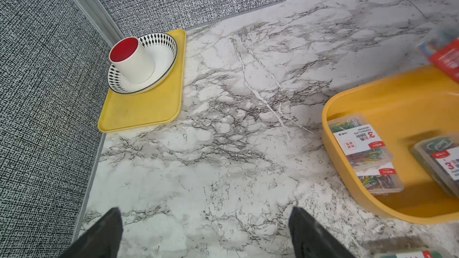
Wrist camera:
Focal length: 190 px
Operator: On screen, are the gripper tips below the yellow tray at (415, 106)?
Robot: yes
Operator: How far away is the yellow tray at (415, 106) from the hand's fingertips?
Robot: 389mm
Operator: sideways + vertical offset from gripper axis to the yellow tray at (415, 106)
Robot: 330mm to the right / 41mm down
